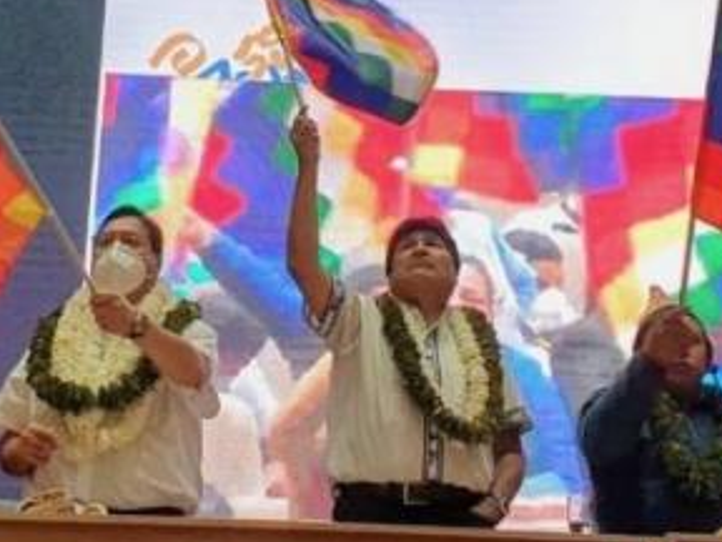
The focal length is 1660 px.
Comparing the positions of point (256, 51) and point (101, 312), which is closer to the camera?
point (101, 312)

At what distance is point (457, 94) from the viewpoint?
18.5ft

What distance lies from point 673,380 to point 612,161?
188 centimetres

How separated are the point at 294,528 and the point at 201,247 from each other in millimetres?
2440

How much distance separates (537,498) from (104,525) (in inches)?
92.8

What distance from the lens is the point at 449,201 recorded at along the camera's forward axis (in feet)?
18.0

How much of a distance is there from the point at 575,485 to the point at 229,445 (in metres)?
1.09

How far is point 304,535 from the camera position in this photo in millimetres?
3080

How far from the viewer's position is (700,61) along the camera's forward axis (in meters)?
5.73

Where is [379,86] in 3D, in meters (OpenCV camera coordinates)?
(0.05, -0.44, 3.97)

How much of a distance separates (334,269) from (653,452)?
1.84m

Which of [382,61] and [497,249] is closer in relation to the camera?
[382,61]

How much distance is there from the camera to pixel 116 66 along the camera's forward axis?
5627 millimetres

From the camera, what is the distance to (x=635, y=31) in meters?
5.77

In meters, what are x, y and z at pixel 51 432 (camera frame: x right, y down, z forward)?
(-0.68, 0.36, 3.64)

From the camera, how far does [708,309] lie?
5391 millimetres

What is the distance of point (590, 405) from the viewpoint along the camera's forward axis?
12.6 ft

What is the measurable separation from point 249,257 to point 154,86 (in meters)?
0.68

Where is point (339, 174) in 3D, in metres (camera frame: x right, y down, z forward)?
(-0.07, -0.32, 5.54)

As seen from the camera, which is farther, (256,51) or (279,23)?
(256,51)

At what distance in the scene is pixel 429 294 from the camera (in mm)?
3938
